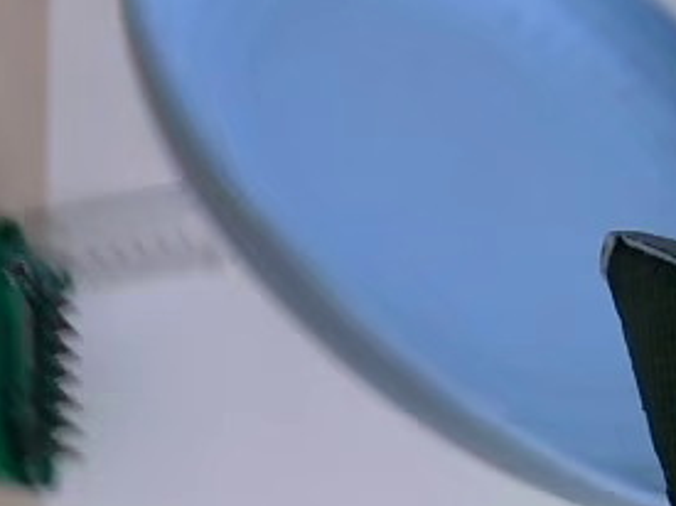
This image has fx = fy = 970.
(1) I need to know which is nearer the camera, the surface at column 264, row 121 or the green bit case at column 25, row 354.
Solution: The surface at column 264, row 121.
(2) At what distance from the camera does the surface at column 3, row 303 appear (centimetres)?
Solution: 53.1 centimetres.
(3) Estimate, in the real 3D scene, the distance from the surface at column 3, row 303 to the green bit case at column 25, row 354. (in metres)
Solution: 0.036 metres.
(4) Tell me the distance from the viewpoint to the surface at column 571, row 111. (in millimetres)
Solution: 258 millimetres.
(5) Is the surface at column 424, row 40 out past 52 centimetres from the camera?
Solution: No.
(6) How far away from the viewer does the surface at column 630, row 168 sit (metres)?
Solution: 0.252 metres.
